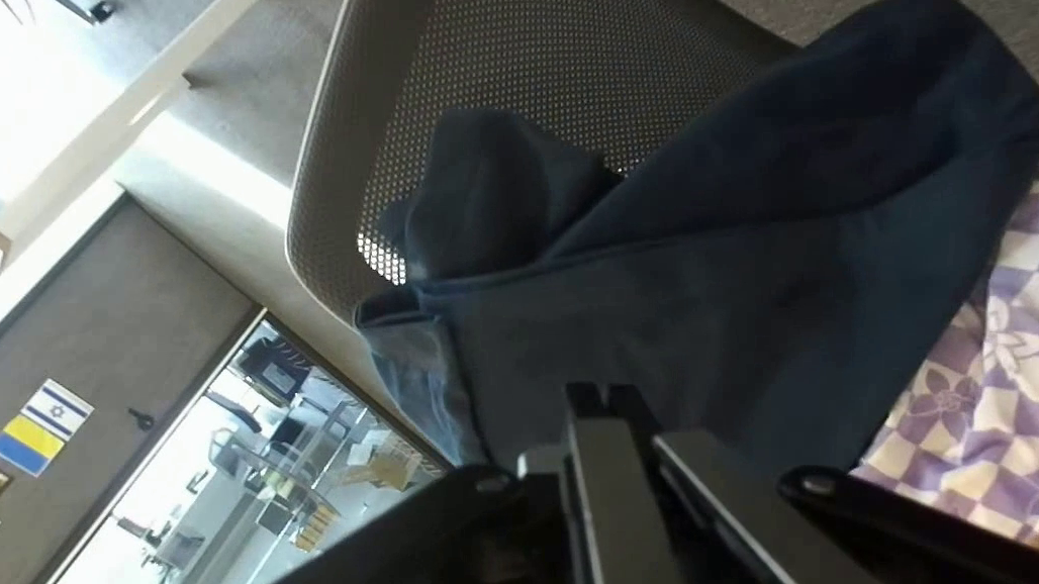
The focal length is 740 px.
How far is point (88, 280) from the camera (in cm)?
410.2
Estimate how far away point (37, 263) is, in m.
3.929
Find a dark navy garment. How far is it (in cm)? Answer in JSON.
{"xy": [744, 280], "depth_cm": 26.5}
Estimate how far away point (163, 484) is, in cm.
445.9
